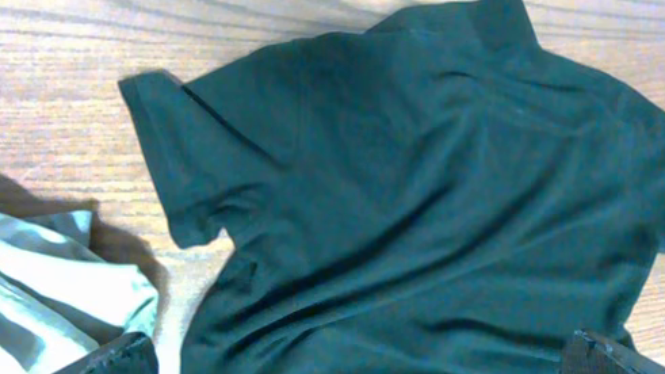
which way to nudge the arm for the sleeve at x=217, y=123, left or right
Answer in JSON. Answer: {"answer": "left"}
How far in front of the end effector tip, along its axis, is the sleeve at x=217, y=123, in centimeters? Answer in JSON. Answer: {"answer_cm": 29.7}
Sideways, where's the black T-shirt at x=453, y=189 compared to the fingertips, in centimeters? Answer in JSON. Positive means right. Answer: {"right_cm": 8.7}
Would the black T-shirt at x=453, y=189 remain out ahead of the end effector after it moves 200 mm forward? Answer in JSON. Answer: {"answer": true}
